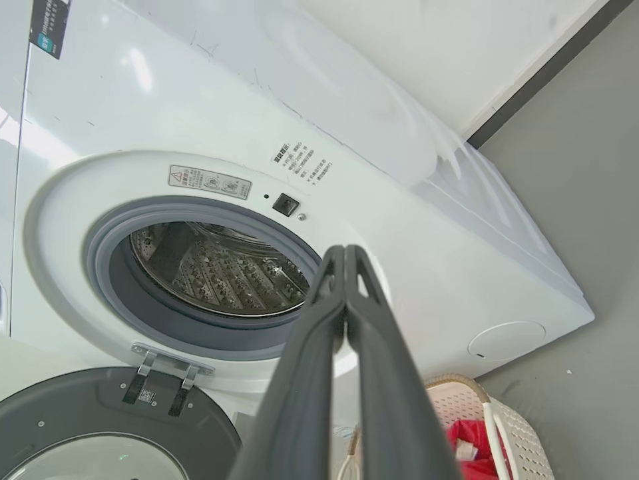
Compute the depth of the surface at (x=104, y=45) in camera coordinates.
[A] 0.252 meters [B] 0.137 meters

A

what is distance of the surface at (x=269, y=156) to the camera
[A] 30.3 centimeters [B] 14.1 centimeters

A

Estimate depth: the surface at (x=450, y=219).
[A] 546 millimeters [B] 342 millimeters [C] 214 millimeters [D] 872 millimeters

B

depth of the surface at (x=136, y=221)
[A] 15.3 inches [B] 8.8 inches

A

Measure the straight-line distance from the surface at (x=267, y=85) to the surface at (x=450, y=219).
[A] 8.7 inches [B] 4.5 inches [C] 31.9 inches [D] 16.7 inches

A

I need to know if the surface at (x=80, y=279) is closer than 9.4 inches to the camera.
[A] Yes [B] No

B

